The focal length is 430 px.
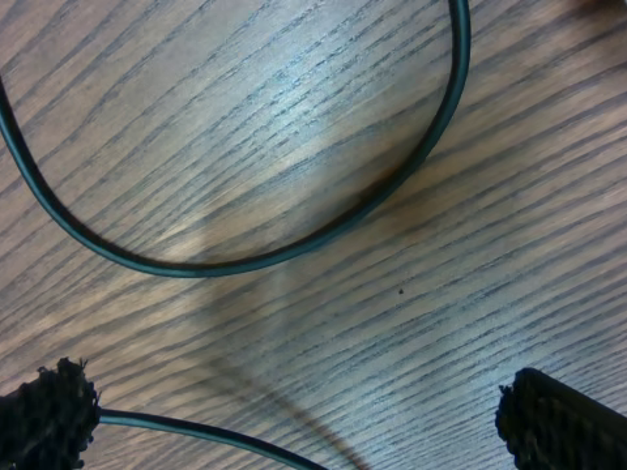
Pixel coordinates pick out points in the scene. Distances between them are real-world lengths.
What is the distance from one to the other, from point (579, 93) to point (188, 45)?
4.77 inches

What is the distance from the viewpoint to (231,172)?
144 mm

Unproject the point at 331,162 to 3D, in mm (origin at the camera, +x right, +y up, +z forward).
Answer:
(6, 24, 139)

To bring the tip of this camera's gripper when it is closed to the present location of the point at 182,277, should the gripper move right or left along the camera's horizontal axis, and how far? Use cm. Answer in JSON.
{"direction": "left", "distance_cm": 4.6}

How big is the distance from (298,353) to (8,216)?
12.1 centimetres

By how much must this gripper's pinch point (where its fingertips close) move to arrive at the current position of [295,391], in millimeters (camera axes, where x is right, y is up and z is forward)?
(-5, -25, 67)

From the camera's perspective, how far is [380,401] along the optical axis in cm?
15.9

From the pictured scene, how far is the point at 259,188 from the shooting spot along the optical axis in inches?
5.66

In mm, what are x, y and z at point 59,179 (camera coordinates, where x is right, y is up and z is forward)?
(-92, 20, 151)

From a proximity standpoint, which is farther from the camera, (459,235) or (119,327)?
(119,327)

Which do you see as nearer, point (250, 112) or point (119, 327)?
point (250, 112)

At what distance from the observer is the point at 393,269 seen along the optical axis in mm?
146

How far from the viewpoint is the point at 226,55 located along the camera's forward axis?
5.28 inches

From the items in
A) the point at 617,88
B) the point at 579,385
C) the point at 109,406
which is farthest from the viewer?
the point at 109,406

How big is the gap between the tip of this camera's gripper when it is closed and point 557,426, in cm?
5.0

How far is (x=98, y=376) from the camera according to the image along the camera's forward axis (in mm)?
170

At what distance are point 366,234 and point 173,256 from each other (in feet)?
0.230

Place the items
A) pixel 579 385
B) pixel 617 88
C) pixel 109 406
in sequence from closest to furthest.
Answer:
pixel 617 88 < pixel 579 385 < pixel 109 406

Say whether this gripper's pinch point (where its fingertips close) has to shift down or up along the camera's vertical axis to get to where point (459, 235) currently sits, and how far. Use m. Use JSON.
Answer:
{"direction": "up", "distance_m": 0.034}

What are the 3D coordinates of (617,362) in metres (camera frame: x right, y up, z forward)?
(0.104, -0.044, 0.146)

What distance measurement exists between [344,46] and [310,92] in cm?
1.7

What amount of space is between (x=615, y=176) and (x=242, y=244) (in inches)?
4.80

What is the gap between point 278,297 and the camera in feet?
0.502

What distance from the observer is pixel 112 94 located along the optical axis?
0.463 ft

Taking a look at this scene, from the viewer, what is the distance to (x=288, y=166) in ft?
0.463

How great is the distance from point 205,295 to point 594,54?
0.482 ft

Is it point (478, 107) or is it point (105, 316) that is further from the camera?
point (105, 316)
